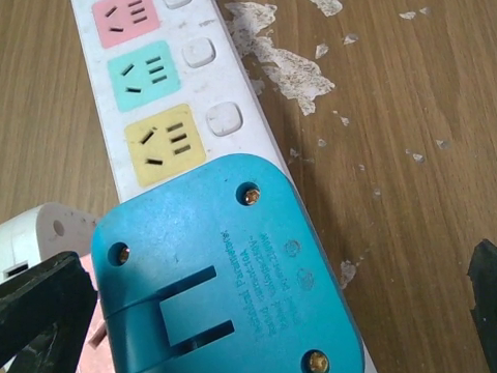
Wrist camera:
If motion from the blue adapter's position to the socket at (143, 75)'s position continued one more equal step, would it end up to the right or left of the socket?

Left

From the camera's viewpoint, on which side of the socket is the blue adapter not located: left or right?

Left

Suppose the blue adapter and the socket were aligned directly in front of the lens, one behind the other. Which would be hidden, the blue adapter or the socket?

The socket

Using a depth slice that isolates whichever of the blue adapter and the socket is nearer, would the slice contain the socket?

No

